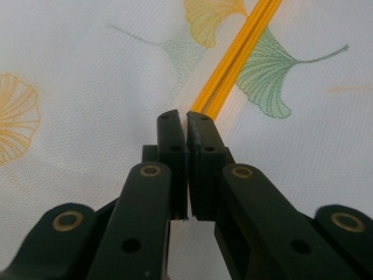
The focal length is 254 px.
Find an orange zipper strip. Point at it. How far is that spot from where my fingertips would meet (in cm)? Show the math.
Where the fingertips would meet: at (188, 144), depth: about 11.2 cm
Orange zipper strip: at (236, 55), depth: about 13.1 cm
Ahead = object depth - fingertip depth = 13.1 - 11.2 = 1.9 cm
Right of the fingertips: about 2.7 cm
Down from the fingertips: about -4.6 cm
Straight-line distance = sqrt(ahead^2 + right^2 + down^2) = sqrt(1.9^2 + 2.7^2 + (-4.6)^2) = 5.7 cm
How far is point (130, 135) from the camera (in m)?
0.124
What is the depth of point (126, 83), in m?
0.128
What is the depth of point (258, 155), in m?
0.122
